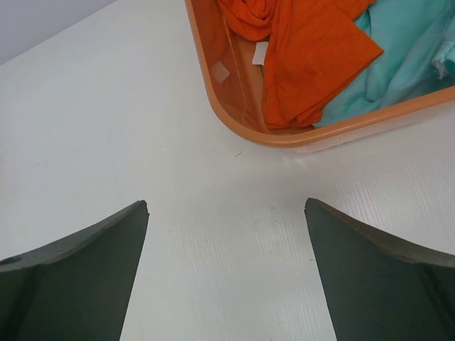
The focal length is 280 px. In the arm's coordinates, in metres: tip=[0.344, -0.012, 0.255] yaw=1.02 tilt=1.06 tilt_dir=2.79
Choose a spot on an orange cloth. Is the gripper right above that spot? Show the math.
Orange cloth: at (313, 57)
Spot straight below the gripper: (286, 210)
Offset right in the picture: about 0.046 m
Offset up in the picture: about 0.166 m
Picture right, in the arm's axes = (cos(yaw), sin(yaw)) = (cos(1.02), sin(1.02)) = (0.523, 0.852)
Picture up, in the arm's axes = (-sin(yaw), cos(yaw)) = (-0.852, 0.523)
Move = offset right * picture right + offset up * picture up = 0.046 * (0.523, 0.852) + 0.166 * (-0.852, 0.523) = (-0.117, 0.126) m
Goal = tip + move = (0.344, -0.012) + (-0.117, 0.126) = (0.227, 0.114) m
Length of the move = sqrt((-0.117)^2 + 0.126^2) = 0.172 m
Lined up (within 0.02 m)? 0.172 >= 0.02, so no
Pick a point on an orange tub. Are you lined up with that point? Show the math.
Orange tub: at (234, 121)
Spot straight below the gripper: (286, 210)
Offset right in the picture: about -0.016 m
Offset up in the picture: about 0.071 m
Picture right, in the arm's axes = (cos(yaw), sin(yaw)) = (cos(1.02), sin(1.02)) = (0.523, 0.852)
Picture up, in the arm's axes = (-sin(yaw), cos(yaw)) = (-0.852, 0.523)
Move = offset right * picture right + offset up * picture up = -0.016 * (0.523, 0.852) + 0.071 * (-0.852, 0.523) = (-0.069, 0.024) m
Goal = tip + move = (0.344, -0.012) + (-0.069, 0.024) = (0.275, 0.012) m
Length of the move = sqrt((-0.069)^2 + 0.024^2) = 0.073 m
Lined up (within 0.02 m)? 0.073 >= 0.02, so no
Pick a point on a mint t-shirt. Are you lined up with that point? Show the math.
Mint t-shirt: at (412, 64)
Spot straight below the gripper: (286, 210)
Offset right in the picture: about 0.128 m
Offset up in the picture: about 0.123 m
Picture right, in the arm's axes = (cos(yaw), sin(yaw)) = (cos(1.02), sin(1.02)) = (0.523, 0.852)
Picture up, in the arm's axes = (-sin(yaw), cos(yaw)) = (-0.852, 0.523)
Move = offset right * picture right + offset up * picture up = 0.128 * (0.523, 0.852) + 0.123 * (-0.852, 0.523) = (-0.038, 0.173) m
Goal = tip + move = (0.344, -0.012) + (-0.038, 0.173) = (0.306, 0.161) m
Length of the move = sqrt((-0.038)^2 + 0.173^2) = 0.177 m
Lined up (within 0.02 m)? 0.177 >= 0.02, so no
